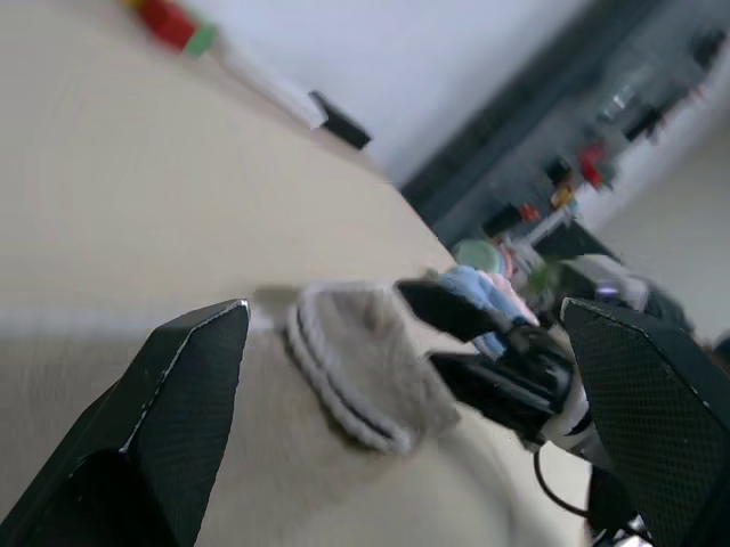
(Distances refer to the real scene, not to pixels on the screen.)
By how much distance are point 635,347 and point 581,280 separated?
211 mm

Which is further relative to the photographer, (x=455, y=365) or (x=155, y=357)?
(x=455, y=365)

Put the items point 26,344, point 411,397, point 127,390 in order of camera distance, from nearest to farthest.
point 127,390 → point 26,344 → point 411,397

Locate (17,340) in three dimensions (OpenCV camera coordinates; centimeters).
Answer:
(-11.7, 2.3, 14.9)

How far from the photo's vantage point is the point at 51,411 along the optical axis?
0.462ft

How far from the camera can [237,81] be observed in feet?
1.973

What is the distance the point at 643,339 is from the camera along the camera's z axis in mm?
73

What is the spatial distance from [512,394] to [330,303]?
5.11 inches

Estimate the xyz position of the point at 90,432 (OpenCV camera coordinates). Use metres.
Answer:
(-0.036, 0.021, 0.058)

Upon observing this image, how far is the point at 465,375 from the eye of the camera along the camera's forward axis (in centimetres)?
22.5

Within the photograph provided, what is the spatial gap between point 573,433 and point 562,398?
0.91 inches

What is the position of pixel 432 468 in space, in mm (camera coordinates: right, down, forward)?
(45, 129, 292)

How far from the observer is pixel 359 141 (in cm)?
87.0

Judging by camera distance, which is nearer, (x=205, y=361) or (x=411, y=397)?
(x=205, y=361)

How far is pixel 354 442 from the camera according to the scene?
0.243 meters

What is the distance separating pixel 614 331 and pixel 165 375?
0.077 meters

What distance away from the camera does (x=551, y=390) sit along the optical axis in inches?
10.02

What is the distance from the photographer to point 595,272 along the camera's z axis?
0.265 metres

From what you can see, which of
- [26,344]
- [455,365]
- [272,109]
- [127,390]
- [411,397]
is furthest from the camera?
[272,109]

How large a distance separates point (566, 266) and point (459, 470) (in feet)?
0.529

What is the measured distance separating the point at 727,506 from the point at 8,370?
0.591 ft

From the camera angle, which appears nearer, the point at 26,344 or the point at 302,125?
the point at 26,344

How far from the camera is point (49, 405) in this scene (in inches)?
5.58
